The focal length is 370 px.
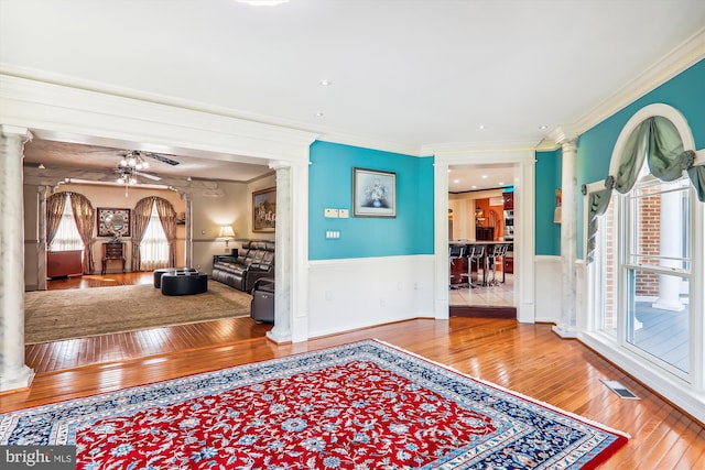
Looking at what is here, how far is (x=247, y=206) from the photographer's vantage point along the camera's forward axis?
10953 millimetres

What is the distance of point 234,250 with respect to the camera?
34.3ft

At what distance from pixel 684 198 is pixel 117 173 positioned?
10515 millimetres

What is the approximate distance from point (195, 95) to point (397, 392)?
3320 mm

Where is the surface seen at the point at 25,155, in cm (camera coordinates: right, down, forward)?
(-658, -160, 736)

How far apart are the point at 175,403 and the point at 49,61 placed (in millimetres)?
2868

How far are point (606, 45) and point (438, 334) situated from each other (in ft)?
11.8

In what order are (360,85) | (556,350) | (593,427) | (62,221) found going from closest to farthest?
1. (593,427)
2. (360,85)
3. (556,350)
4. (62,221)

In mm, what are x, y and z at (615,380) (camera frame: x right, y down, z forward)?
(2441, 1351, 3395)

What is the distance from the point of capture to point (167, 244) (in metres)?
12.0

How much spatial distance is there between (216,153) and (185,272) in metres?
4.59

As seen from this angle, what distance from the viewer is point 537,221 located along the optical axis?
550 centimetres

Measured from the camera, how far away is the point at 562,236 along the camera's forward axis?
193 inches

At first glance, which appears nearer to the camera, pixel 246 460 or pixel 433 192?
pixel 246 460

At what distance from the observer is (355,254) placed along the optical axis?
5.16 m

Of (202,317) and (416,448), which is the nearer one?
(416,448)

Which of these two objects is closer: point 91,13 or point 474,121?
point 91,13

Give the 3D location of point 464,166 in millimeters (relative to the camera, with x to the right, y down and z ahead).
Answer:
(1785, -1090, 5832)

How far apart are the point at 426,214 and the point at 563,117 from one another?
2.26m

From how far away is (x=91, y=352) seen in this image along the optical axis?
400cm

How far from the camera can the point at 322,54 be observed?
2.79 meters

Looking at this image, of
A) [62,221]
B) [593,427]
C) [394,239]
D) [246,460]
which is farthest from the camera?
[62,221]

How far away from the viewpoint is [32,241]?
815cm
